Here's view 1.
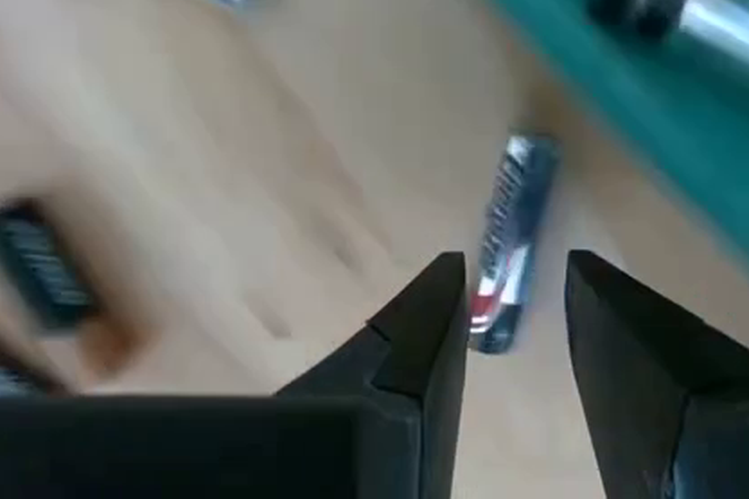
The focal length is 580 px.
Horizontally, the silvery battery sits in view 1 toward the right.
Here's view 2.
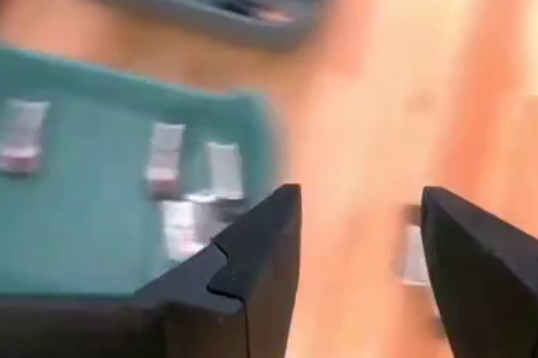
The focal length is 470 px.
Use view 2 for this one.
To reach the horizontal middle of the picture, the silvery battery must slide right.
